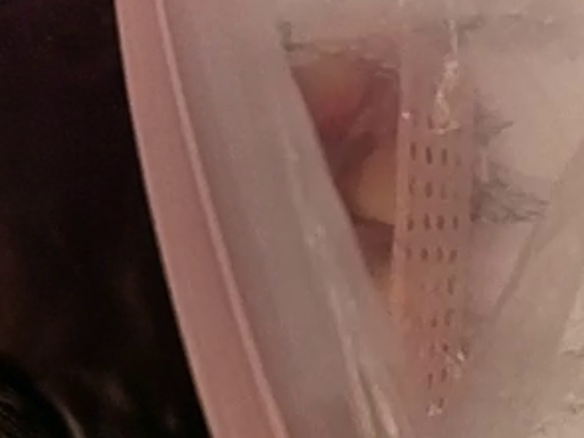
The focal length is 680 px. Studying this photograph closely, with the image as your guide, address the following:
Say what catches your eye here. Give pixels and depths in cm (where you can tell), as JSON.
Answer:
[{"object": "eggplant", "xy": [4, 232], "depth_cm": 8.3}, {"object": "pale pink zipper", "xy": [222, 292]}]

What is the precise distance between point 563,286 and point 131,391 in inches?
9.91

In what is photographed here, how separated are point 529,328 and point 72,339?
9.96 inches

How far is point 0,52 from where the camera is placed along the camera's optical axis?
8.6cm

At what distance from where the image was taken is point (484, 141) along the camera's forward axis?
29.3 cm

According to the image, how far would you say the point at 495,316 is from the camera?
289 mm

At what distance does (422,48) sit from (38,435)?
0.886 feet

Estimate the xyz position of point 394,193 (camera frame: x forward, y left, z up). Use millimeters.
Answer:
(294, -45, 11)

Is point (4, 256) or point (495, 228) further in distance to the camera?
point (495, 228)

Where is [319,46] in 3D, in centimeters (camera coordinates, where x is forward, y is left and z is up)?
(31.2, -1.2, 8.0)

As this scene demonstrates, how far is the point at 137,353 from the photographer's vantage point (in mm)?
82

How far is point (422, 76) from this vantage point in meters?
0.304

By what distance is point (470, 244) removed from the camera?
28.9 cm

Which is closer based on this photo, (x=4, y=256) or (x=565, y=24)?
(x=4, y=256)

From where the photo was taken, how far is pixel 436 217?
29.1cm

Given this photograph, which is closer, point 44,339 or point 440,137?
point 44,339

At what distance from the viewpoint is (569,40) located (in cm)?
29.0

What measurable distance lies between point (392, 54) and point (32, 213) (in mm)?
251
